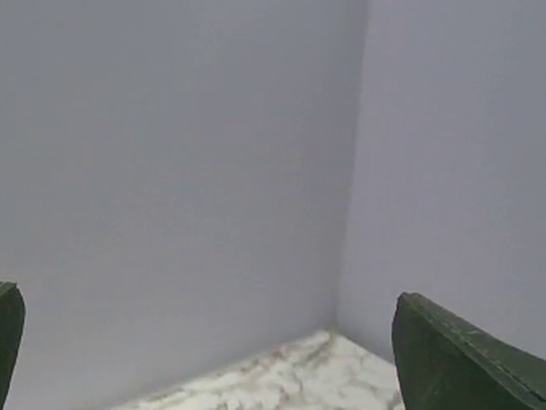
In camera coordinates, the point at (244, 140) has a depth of 38.5 inches.
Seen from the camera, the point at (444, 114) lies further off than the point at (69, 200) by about 8.1 inches.
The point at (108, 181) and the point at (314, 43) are 15.9 inches apart.
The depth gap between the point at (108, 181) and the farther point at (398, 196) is 10.5 inches.
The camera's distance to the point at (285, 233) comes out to 43.2 inches.
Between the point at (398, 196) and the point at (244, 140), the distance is 11.8 inches.
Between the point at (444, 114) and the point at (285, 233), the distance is 12.6 inches.
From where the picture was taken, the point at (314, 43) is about 40.2 inches away.
